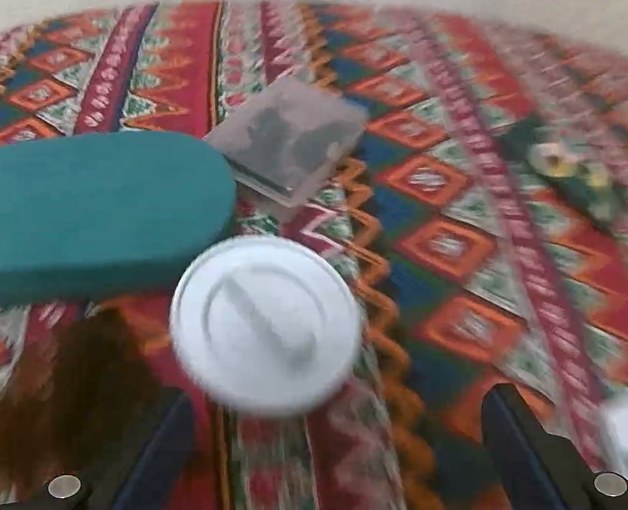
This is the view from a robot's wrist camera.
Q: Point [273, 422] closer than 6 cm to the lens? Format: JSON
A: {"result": false}
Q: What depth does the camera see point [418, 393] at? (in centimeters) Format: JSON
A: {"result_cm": 13.1}
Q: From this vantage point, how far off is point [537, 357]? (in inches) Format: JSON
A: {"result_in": 5.6}
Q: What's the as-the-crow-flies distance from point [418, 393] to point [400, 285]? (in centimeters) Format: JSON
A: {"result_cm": 4.5}
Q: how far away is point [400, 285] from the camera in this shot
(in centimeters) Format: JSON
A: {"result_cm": 15.5}
